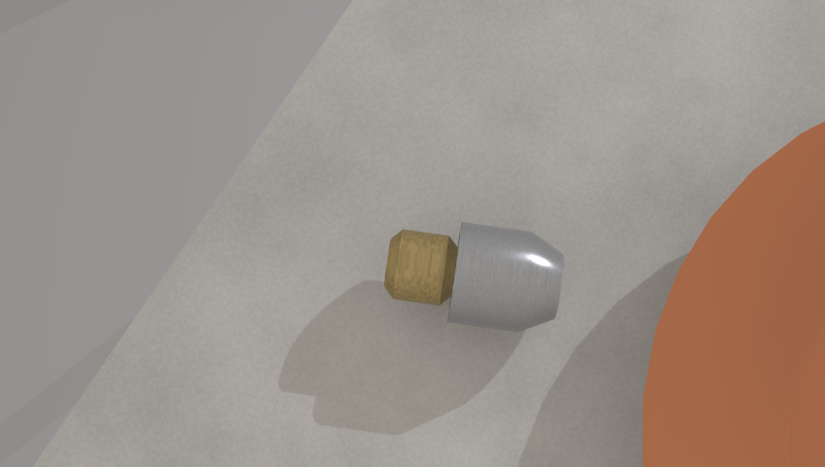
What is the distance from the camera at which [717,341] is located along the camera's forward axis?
28.1 cm

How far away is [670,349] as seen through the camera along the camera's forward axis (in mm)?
276

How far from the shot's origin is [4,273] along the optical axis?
0.59 metres

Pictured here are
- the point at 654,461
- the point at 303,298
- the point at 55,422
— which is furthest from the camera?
the point at 55,422

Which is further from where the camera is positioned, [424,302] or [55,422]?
[55,422]

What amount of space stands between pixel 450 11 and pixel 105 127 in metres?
0.32

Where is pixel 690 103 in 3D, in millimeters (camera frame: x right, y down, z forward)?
(61, -29, 305)

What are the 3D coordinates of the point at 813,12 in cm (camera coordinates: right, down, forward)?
(9.0, -4.9, 30.9)

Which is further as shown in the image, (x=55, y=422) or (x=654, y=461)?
(x=55, y=422)

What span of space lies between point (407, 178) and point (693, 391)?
0.249 ft

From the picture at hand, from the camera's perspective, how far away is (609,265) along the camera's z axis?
0.30 meters

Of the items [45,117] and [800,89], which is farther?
[45,117]

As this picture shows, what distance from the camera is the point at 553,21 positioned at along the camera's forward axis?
30.9 cm

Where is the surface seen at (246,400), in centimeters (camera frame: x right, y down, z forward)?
(-3.5, 3.5, 29.2)

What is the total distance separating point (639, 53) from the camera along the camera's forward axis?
1.008 feet

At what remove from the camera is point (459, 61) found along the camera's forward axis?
307 millimetres

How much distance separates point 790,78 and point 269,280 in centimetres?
12.3

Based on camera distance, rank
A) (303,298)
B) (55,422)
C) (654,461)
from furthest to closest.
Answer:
(55,422), (303,298), (654,461)

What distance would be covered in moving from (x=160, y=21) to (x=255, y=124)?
0.06m

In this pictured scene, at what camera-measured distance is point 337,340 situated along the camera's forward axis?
29.5 centimetres

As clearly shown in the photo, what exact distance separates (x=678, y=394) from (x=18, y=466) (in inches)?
14.60

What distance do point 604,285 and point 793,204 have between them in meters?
0.04

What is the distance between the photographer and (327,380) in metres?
0.29
